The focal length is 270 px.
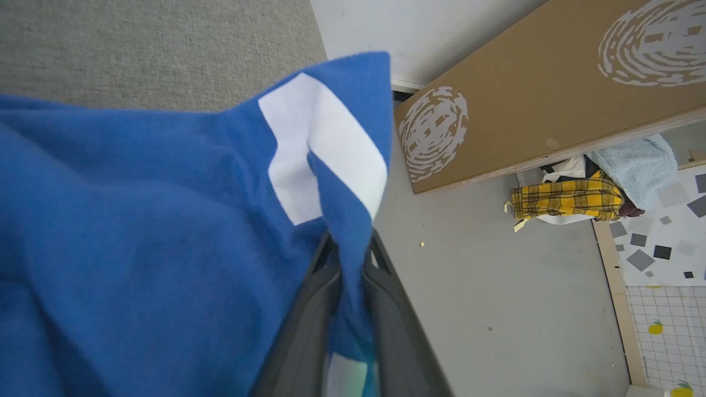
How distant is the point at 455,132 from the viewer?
1.910 feet

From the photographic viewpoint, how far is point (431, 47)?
547 mm

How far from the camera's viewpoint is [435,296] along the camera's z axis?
67.2cm

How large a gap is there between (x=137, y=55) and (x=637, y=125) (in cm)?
55.7

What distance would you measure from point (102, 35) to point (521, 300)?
108.8cm

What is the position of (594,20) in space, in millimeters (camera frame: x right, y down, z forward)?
(355, -258, 376)

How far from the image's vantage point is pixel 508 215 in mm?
925

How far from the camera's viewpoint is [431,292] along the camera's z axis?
2.188 ft

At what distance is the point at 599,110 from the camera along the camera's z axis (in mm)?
390

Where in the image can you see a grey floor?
(496,286)

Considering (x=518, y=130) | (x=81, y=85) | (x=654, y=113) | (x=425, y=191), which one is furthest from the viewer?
(x=425, y=191)

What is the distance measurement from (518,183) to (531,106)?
62.2cm

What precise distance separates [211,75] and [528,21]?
528mm

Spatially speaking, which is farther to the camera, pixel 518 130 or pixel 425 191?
pixel 425 191

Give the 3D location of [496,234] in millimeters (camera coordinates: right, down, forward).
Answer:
(466, 122, 868)

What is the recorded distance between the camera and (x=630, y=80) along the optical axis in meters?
0.36

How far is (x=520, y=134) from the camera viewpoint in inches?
18.85

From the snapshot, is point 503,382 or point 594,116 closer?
point 594,116
